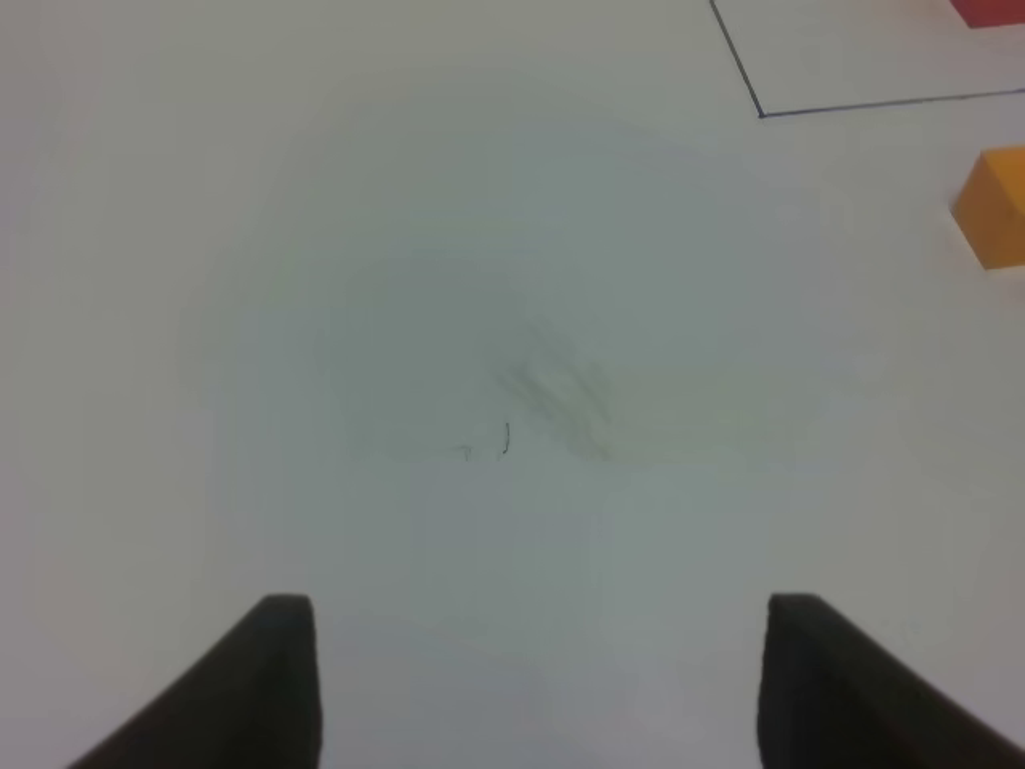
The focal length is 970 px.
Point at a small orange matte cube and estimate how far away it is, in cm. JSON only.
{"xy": [990, 204], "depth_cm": 41.6}
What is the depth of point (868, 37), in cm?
51.6
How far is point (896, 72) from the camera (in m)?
0.50
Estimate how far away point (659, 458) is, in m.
0.38
